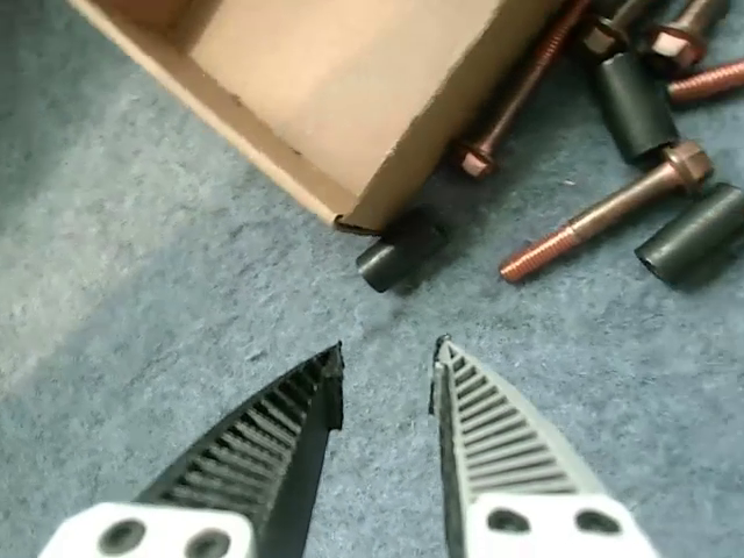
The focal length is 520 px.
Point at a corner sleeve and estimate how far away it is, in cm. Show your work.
Pixel: (401, 250)
Edge pixels: (366, 281), (435, 219)
Span in pixels = √((435 − 366)² + (281 − 219)²) = 93 px
Actual span ≈ 3.5 cm
Distance from the camera = focal length × actual span / span in pixels = 520 × 3.5 / 93 = 19.6 cm
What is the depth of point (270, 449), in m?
0.10
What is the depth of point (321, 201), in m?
0.17
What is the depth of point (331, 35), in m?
0.22
